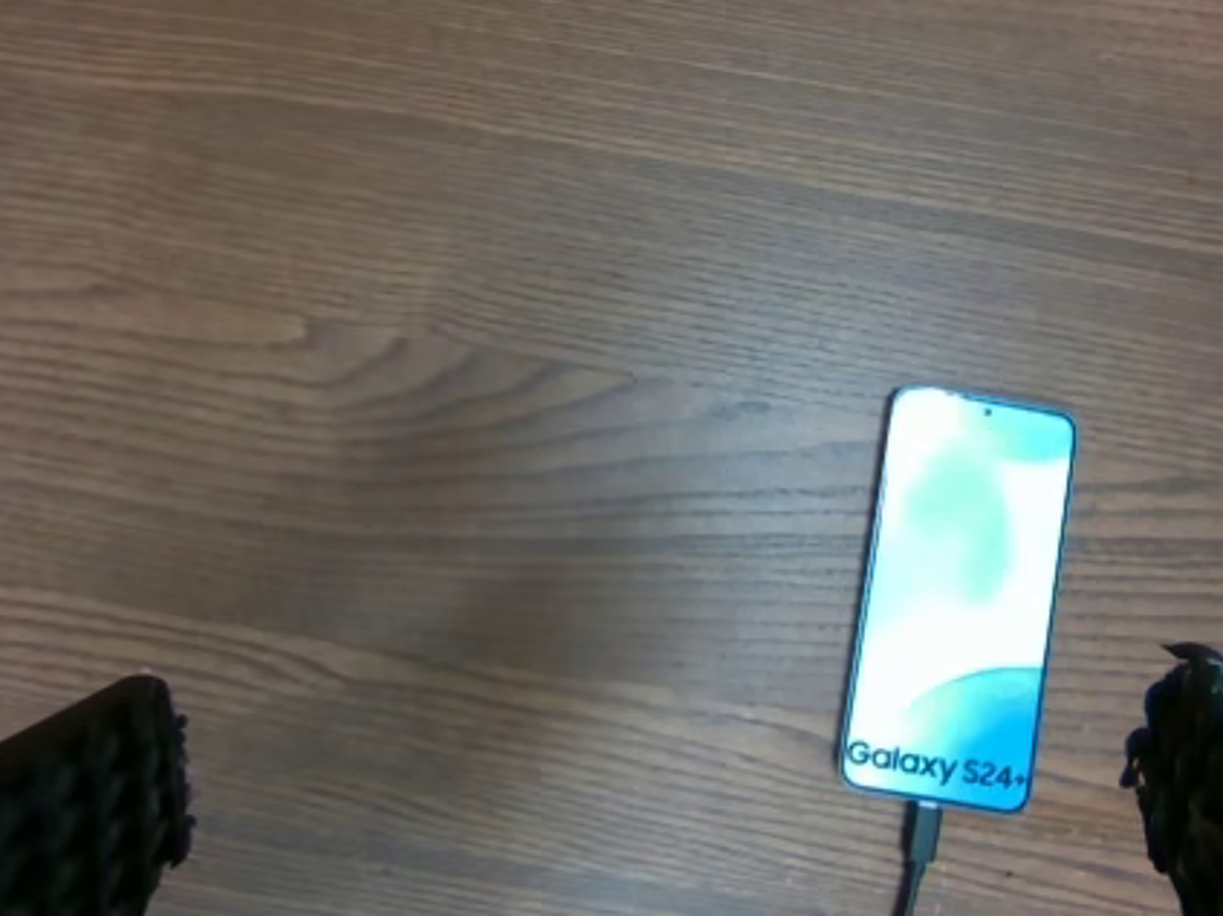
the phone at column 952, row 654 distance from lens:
14.3 inches
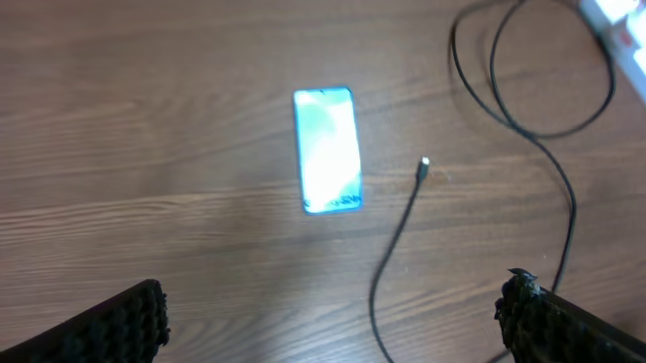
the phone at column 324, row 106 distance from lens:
16.6 inches
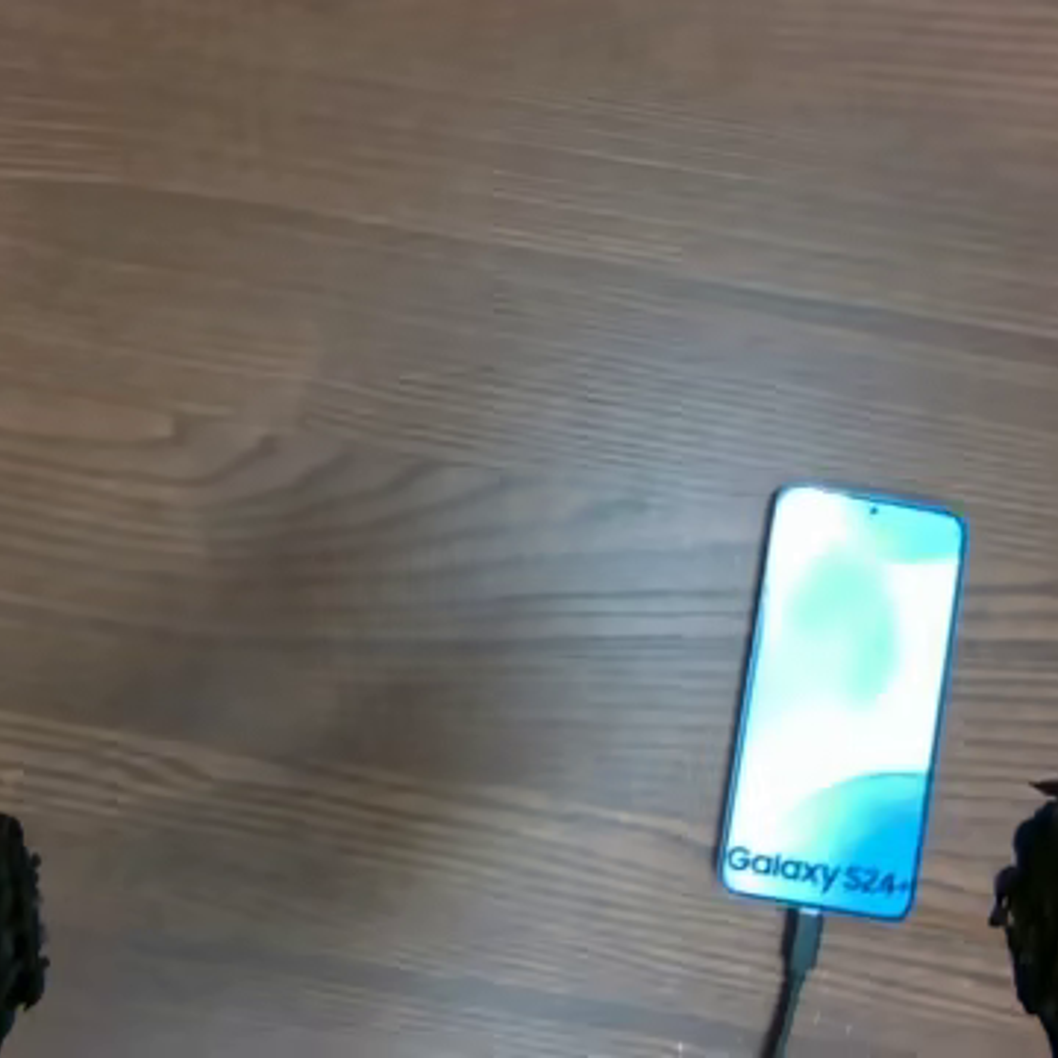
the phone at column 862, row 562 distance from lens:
14.4 inches
